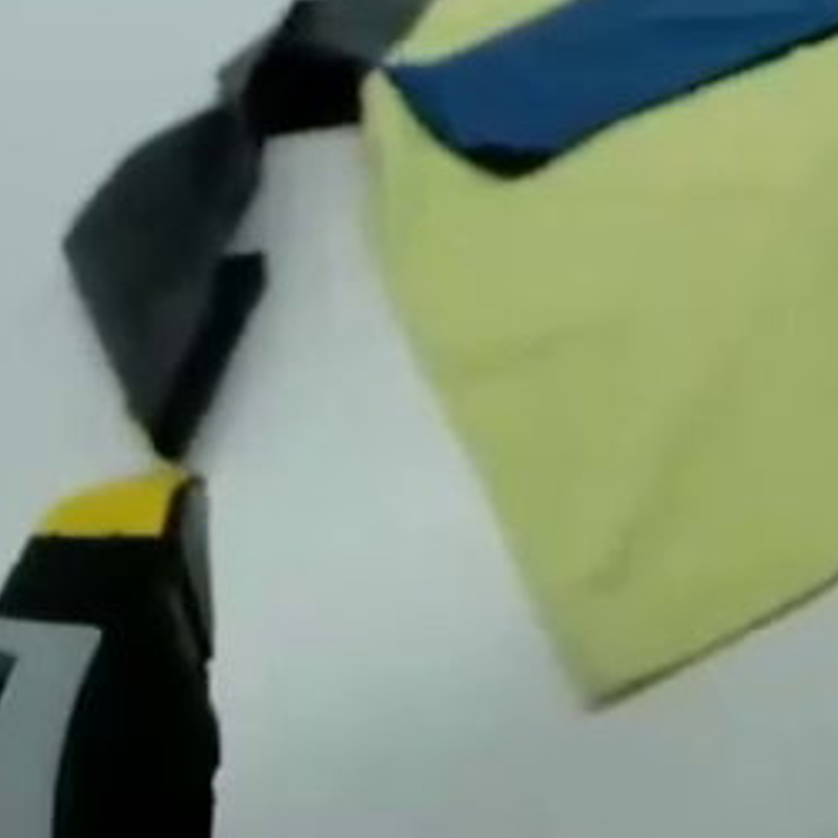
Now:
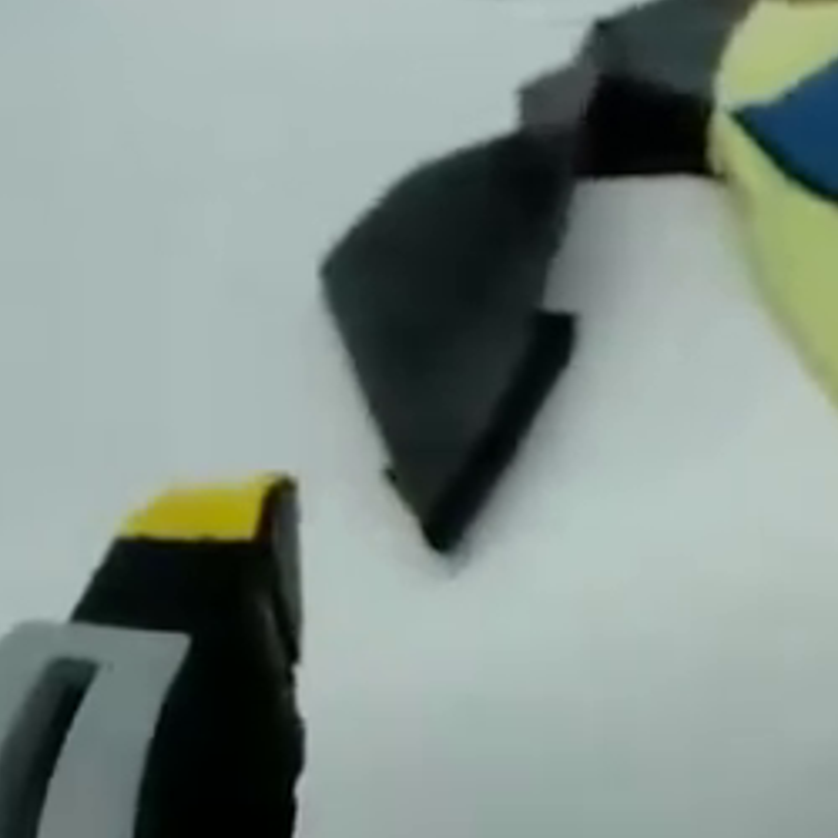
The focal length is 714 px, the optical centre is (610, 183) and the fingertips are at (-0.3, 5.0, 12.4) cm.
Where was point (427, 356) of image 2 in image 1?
[143, 319]
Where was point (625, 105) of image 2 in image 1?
[296, 72]
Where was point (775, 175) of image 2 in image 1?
[416, 135]
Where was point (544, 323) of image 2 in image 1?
[226, 272]
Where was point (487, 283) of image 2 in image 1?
[181, 238]
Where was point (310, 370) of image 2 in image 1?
[55, 338]
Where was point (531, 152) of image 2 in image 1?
[224, 121]
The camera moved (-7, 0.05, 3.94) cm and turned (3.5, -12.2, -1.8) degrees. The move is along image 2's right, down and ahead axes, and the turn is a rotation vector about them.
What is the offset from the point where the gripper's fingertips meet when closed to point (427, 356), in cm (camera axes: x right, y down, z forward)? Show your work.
In image 1: (143, 319)
Lens distortion: too large to triangulate
Depth by eye ≈ 20.1 cm
Right of the camera ≈ -5.4 cm
Down from the camera ≈ 5.1 cm
Offset = (right, down, depth) - fingertips = (-5.4, 5.1, 20.1) - (-0.3, 5.0, 12.4) = (-5.1, 0.1, 7.7) cm
Between the fingers? no
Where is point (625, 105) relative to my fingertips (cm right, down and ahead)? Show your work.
In image 1: (296, 72)
Lens distortion: too large to triangulate
Depth by eye ≈ 29.8 cm
Right of the camera = (x - centre x) × depth / focal length = (625 - 610) × 29.8 / 714 = 0.6 cm
Down from the camera = (y - centre y) × depth / focal length = (105 - 183) × 29.8 / 714 = -3.3 cm
Offset = (right, down, depth) - fingertips = (0.6, -3.3, 29.8) - (-0.3, 5.0, 12.4) = (0.9, -8.3, 17.4) cm
Between the fingers? no
